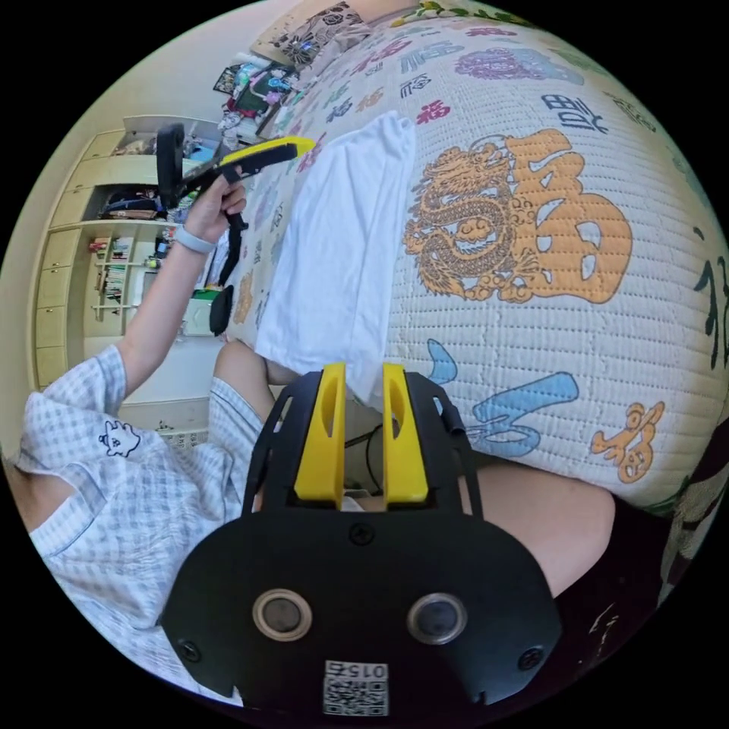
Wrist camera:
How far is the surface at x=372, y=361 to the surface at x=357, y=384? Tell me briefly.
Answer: Going straight from the surface at x=372, y=361 to the surface at x=357, y=384 covers 3 cm.
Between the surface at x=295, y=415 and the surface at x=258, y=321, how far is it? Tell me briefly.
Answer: The real-world distance between the surface at x=258, y=321 and the surface at x=295, y=415 is approximately 45 cm.
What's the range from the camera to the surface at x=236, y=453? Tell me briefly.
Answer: The surface at x=236, y=453 sits 36 cm from the camera.
